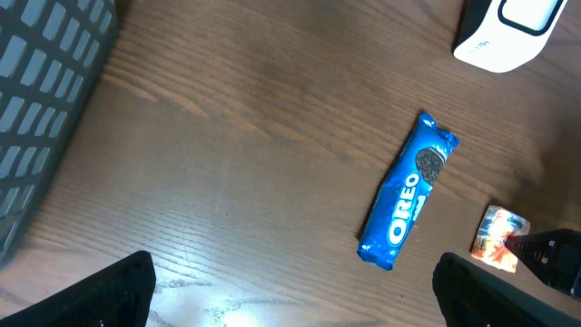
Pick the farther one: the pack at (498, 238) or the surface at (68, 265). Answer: The pack at (498, 238), I'd say.
